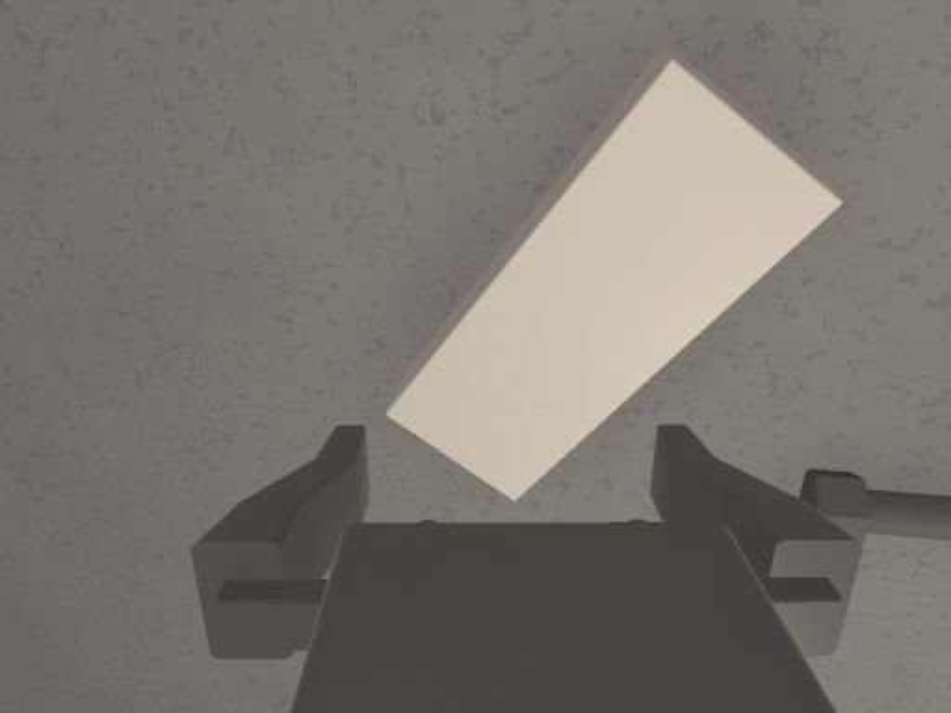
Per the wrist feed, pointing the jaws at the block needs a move up.
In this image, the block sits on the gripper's right.
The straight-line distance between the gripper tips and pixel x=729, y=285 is 7.9 cm.
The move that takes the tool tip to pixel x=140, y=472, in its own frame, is 17.2 cm to the left, 8.8 cm down and 14.0 cm forward.
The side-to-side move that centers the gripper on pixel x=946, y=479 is 16.2 cm to the right.
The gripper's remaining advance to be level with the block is 4.0 cm.
